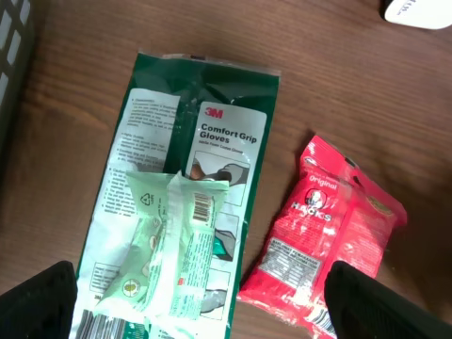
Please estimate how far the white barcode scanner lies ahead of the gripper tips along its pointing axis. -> 0.306 m
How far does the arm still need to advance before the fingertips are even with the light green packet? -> 0.095 m
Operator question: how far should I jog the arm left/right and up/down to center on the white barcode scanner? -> right: 0.260 m, up: 0.079 m
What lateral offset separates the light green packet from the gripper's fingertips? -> left: 0.023 m
